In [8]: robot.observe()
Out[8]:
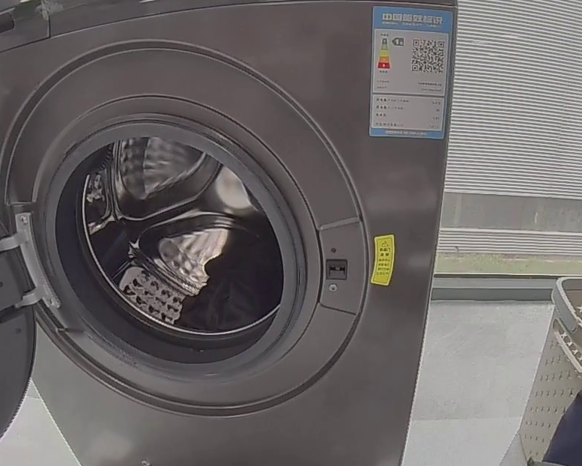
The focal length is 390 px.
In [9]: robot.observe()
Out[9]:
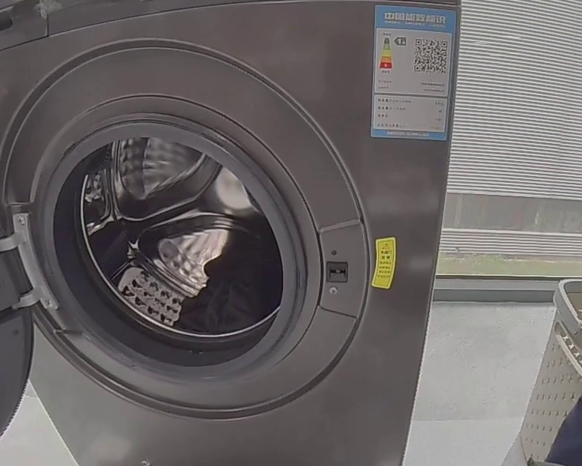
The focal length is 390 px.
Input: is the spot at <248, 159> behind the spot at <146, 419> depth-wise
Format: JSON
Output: {"answer": false}
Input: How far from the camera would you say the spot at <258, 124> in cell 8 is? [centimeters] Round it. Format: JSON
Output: {"answer_cm": 36}
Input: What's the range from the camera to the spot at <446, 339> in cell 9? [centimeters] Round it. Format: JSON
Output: {"answer_cm": 99}
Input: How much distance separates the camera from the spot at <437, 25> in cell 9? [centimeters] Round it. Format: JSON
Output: {"answer_cm": 29}
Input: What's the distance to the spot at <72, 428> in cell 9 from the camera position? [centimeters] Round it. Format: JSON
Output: {"answer_cm": 57}
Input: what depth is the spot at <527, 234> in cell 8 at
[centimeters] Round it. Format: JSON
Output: {"answer_cm": 115}
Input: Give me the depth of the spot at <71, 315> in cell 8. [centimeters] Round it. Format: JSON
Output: {"answer_cm": 48}
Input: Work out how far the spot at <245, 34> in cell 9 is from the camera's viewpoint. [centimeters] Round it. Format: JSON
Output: {"answer_cm": 31}
